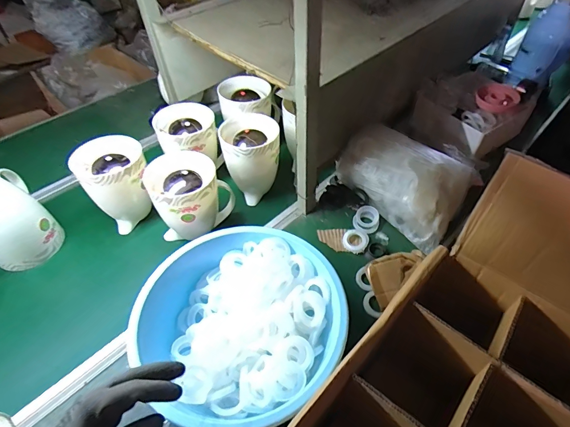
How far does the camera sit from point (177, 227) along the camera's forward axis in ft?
2.795

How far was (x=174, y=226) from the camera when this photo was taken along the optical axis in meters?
0.849

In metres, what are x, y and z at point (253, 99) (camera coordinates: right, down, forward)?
(-0.086, -0.326, 1.025)

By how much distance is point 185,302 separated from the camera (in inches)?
29.41

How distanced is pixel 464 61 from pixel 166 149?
122.3cm

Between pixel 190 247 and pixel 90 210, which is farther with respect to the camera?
pixel 90 210

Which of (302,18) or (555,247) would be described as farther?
(302,18)

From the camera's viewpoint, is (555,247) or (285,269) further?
(285,269)

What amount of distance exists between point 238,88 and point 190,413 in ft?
2.718

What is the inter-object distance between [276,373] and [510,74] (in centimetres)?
124.0

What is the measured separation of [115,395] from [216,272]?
41.3 cm

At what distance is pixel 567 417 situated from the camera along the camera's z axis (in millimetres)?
399

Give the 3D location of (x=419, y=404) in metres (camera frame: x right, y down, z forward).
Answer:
(0.216, 0.305, 0.556)

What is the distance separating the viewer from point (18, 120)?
1626mm

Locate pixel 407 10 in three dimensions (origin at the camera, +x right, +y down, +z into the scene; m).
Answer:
(0.359, -0.590, 1.011)

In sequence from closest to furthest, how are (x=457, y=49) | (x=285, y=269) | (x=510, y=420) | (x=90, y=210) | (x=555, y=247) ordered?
(x=555, y=247) < (x=510, y=420) < (x=285, y=269) < (x=90, y=210) < (x=457, y=49)

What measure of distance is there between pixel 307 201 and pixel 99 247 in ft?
1.747

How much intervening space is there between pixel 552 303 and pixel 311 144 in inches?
21.06

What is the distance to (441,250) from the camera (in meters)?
0.555

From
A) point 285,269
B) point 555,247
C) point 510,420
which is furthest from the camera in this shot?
point 285,269

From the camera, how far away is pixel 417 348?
0.575 metres

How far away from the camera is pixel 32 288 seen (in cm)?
91.8

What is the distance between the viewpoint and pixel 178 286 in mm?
729
